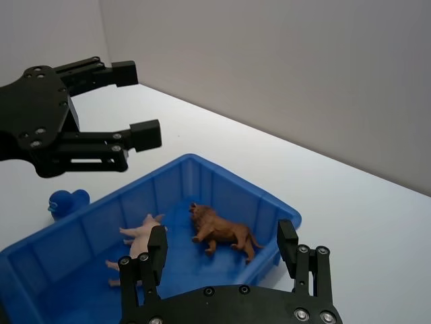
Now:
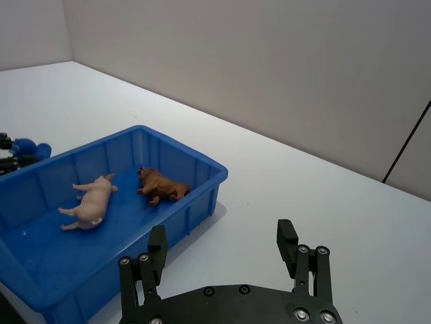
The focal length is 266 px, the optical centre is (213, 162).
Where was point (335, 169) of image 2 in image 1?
[418, 199]
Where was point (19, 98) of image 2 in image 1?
hidden
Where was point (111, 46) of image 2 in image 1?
[150, 57]
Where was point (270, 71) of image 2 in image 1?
[334, 83]
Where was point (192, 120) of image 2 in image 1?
[240, 138]
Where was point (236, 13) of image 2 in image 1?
[294, 18]
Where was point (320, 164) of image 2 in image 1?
[397, 193]
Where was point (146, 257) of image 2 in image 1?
on the gripper
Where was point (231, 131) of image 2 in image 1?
[286, 151]
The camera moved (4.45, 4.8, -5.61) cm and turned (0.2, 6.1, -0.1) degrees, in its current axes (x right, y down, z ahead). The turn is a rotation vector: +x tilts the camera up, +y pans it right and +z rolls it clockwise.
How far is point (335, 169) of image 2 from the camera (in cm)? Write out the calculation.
In image 1: (418, 199)
Lens distortion: small
With the camera's turn undone = (418, 199) rotated by (-0.2, -6.1, 0.1) degrees = (376, 198)
Shift in x = 376 - 335 = 41 px
Pixels from centre = 376 - 213 = 163 px
Depth = (focal length * move right - pixels from centre * move ahead) / shift = (266 * 4.45 - 163 * (-5.61)) / 41 = (1183.7 - (-914.43)) / 41 = 2098.13 / 41 = 51.2 cm
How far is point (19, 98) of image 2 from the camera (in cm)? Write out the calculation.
In image 1: hidden, so can't triangulate
Depth by eye ≈ 61.3 cm
